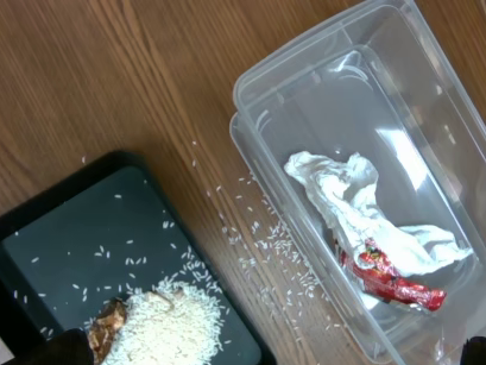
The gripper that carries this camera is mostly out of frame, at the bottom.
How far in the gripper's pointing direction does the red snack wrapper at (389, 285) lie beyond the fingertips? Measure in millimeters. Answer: The red snack wrapper at (389, 285): 258mm.
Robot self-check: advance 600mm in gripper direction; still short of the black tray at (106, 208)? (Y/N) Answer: N
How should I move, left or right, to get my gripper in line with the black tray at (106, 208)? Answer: The answer is left.
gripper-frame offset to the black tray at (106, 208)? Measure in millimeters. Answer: It's 172mm to the left, 90mm down and 277mm forward.
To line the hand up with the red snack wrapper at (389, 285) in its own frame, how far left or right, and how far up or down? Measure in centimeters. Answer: Go 11.5cm to the right and 17.0cm down.
